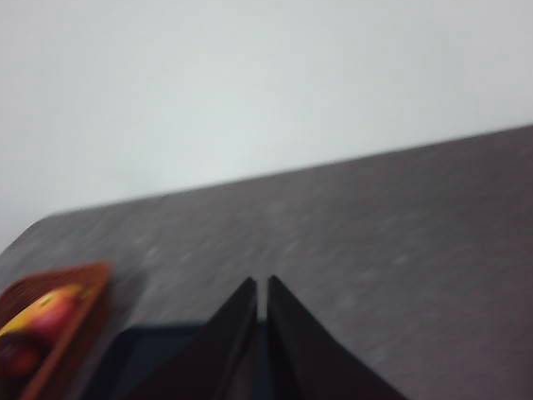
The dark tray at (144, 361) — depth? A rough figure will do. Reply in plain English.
Somewhere near 52 cm.
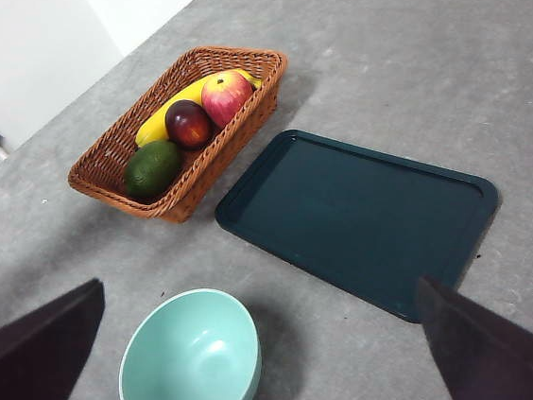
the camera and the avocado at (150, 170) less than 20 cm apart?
No.
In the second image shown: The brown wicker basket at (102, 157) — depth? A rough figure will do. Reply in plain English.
It's 57 cm away.
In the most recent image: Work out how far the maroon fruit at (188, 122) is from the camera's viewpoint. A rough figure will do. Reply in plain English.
Approximately 54 cm.
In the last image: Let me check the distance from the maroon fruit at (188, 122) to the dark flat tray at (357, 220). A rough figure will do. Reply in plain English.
Just about 25 cm.
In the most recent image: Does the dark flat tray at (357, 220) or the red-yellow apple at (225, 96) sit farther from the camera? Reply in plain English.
My answer is the red-yellow apple.
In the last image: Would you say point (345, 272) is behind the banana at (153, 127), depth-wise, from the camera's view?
No.
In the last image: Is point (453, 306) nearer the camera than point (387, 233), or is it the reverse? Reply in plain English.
Point (453, 306), by the look of it.
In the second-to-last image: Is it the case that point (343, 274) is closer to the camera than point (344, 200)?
Yes.
